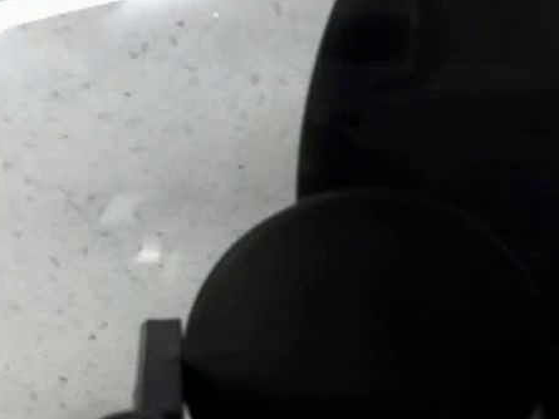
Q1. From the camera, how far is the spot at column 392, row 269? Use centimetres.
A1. about 14.8 cm

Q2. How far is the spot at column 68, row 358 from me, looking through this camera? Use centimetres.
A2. about 31.7 cm

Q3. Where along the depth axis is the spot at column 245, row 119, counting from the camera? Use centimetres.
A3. about 29.7 cm

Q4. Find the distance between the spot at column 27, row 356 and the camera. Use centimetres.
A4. about 31.6 cm

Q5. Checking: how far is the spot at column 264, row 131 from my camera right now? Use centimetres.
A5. about 29.9 cm

